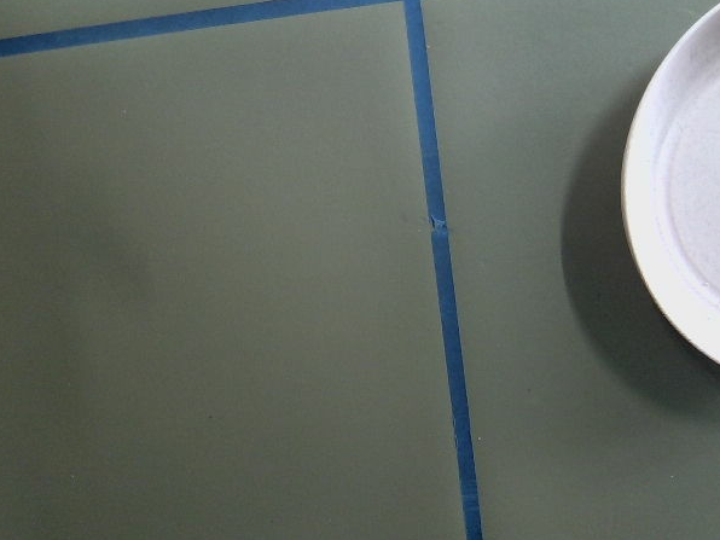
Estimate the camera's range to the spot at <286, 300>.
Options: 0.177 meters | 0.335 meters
0.335 meters

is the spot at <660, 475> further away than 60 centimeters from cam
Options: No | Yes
No

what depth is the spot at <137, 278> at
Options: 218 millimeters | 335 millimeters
335 millimeters

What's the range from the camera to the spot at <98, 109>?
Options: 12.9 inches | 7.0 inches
12.9 inches

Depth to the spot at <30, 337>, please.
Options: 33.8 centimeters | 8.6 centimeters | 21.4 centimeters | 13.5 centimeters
33.8 centimeters

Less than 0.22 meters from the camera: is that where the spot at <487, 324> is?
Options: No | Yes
No

